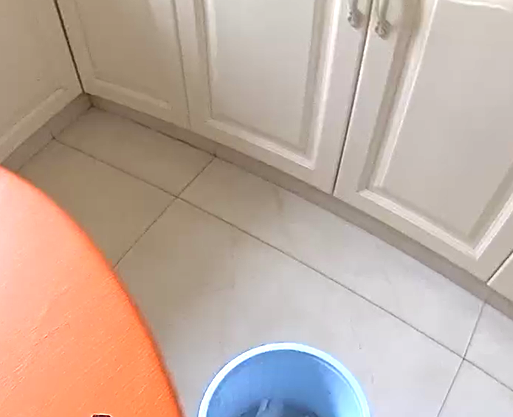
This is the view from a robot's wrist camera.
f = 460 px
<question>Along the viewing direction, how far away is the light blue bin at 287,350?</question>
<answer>Approximately 64.3 cm.</answer>
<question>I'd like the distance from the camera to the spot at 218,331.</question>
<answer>Approximately 92.6 cm.</answer>
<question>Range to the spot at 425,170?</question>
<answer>Approximately 84.9 cm.</answer>
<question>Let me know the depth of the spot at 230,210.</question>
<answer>Approximately 112.3 cm.</answer>
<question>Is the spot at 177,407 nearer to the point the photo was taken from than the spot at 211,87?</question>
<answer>Yep.</answer>
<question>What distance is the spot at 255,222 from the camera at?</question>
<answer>Approximately 110.1 cm.</answer>
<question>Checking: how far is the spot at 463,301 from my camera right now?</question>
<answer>Approximately 98.9 cm.</answer>
